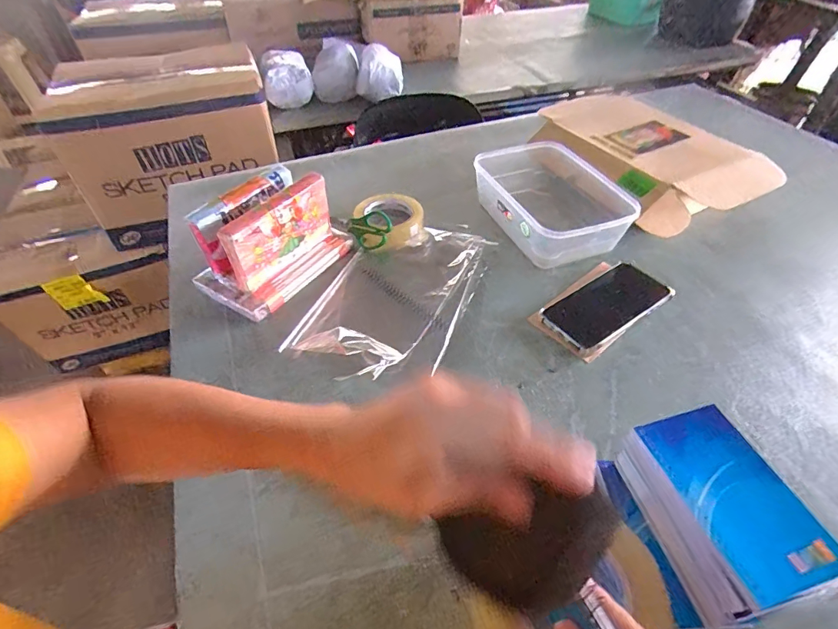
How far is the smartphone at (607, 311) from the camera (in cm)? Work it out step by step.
Edge pixels: (541, 319), (674, 292)
Actual span across the view ≈ 16.9 cm
Span in pixels = √((674 − 541)² + (319 − 292)²) = 136 px
Focal length ≈ 430 px
Distance from the camera = focal length × actual span / span in pixels = 430 × 16.9 / 136 = 53.4 cm
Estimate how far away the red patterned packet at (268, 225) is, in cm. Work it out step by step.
Edge pixels: (230, 264), (328, 204)
Actual span across the view ≈ 14.7 cm
Span in pixels = √((328 − 230)² + (264 − 204)²) = 115 px
Distance from the camera = focal length × actual span / span in pixels = 430 × 14.7 / 115 = 55.0 cm
